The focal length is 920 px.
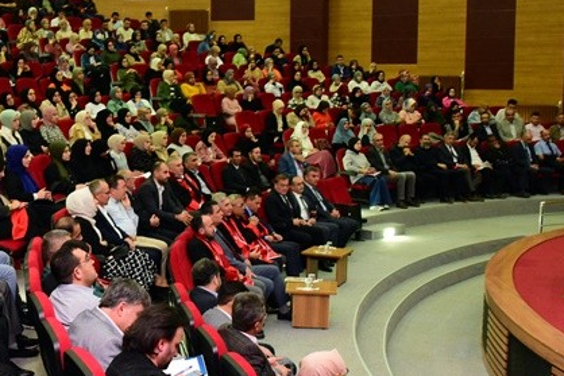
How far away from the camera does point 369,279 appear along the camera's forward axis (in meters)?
7.66

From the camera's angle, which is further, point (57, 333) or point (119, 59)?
point (119, 59)

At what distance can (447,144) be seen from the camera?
11.7 m

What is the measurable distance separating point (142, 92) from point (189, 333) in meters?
8.30

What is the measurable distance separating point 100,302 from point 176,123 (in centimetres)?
730

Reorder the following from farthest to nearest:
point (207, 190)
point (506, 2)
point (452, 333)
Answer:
point (506, 2), point (207, 190), point (452, 333)

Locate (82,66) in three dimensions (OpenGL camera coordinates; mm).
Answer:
(-2696, 1656, -12295)

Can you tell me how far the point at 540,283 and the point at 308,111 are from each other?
6.09m

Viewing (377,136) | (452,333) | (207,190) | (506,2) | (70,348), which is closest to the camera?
(70,348)

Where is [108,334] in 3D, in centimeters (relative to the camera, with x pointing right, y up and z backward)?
(-65, -55, -340)

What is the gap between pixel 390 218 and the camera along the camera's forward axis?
33.4 ft

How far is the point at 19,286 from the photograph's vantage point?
18.4 feet

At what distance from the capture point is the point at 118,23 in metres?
14.9

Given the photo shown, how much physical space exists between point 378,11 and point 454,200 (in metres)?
6.30

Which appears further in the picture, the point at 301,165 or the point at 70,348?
the point at 301,165

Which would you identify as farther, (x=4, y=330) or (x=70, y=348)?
(x=4, y=330)

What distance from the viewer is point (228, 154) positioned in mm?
10212

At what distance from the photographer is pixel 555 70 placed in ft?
49.8

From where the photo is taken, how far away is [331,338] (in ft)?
20.0

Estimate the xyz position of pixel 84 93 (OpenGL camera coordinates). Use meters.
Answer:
(-2.39, 1.15, -10.97)

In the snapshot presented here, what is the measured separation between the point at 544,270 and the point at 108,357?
4.37 meters

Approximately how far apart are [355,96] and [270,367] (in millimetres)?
9833

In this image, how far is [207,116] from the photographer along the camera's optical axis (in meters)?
11.8
